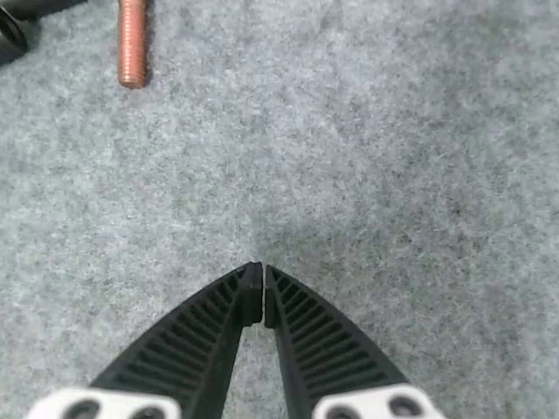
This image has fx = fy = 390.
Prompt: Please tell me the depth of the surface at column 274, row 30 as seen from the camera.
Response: Approximately 0.146 meters

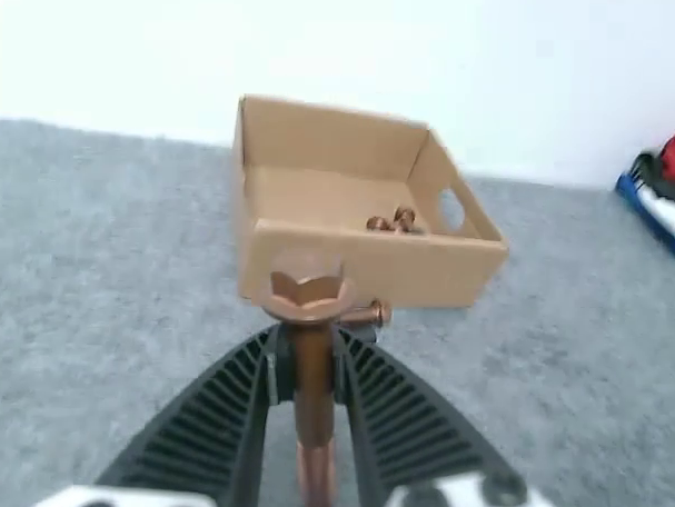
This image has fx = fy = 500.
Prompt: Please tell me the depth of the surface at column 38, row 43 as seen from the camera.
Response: Approximately 0.415 meters

